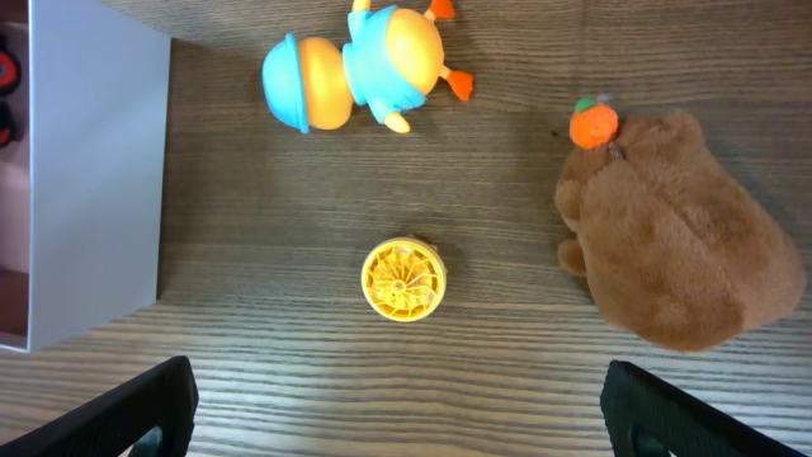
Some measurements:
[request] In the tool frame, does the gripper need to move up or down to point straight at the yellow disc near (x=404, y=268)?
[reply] down
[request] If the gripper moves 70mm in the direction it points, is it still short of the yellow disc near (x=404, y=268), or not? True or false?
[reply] true
